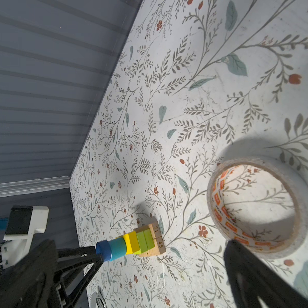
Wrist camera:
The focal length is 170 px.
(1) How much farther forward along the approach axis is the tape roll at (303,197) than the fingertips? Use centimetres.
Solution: 4.5cm.
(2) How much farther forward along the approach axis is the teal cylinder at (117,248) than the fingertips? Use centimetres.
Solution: 13.0cm.
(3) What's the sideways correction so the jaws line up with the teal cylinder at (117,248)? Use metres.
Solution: Left 0.037m.
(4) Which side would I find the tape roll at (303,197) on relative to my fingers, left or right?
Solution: Right.
